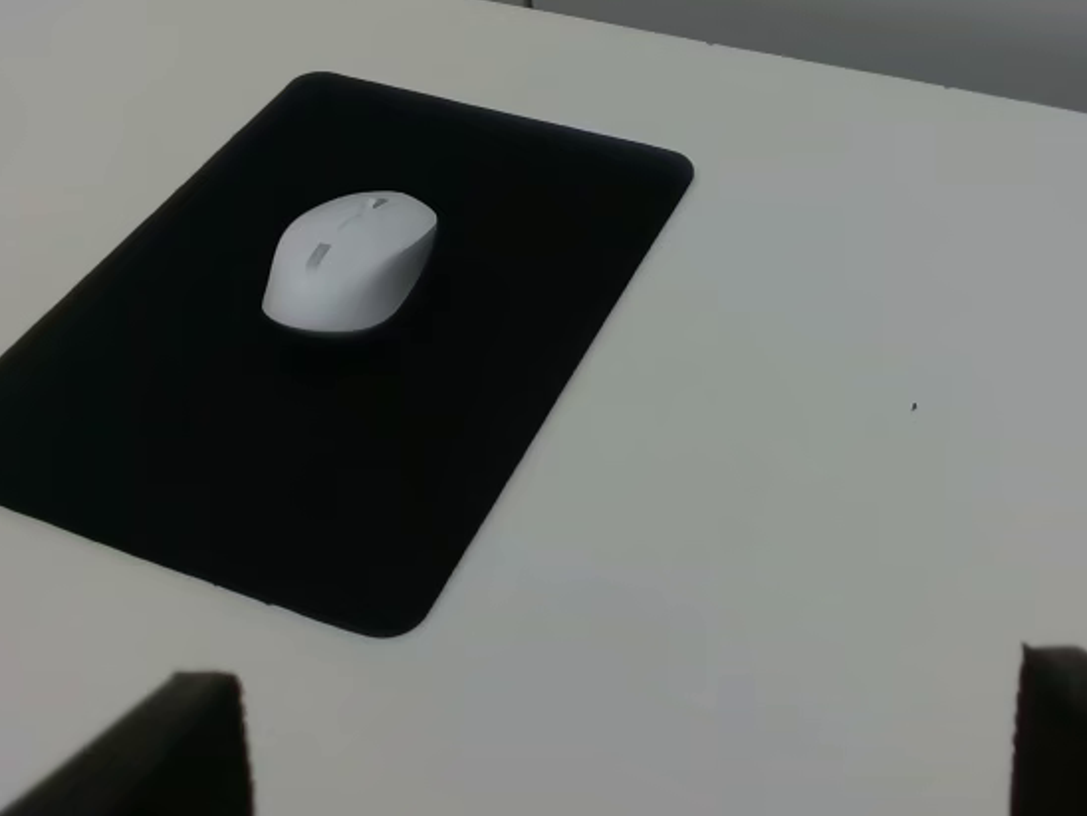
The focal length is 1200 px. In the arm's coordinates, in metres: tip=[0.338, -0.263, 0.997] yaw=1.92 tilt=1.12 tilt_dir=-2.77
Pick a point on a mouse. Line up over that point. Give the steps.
Mouse: at (350, 261)
Going straight down, the gripper lands: below the image
Gap right in the image ≈ -0.109 m
Gap up in the image ≈ 0.345 m
Image right, in the arm's axes = (cos(yaw), sin(yaw)) = (cos(1.92), sin(1.92)) = (-0.342, 0.940)
Image up, in the arm's axes = (-sin(yaw), cos(yaw)) = (-0.940, -0.342)
Move = gap right · image right + gap up · image up = -0.109 · (-0.342, 0.940) + 0.345 · (-0.940, -0.342) = (-0.287, -0.220) m
New position = tip + move = (0.338, -0.263) + (-0.287, -0.220) = (0.051, -0.483) m
Length of the move = √((-0.287)² + (-0.220)²) = 0.362 m
Lined up already (within 0.02 m)? 0.362 ≥ 0.02, so no
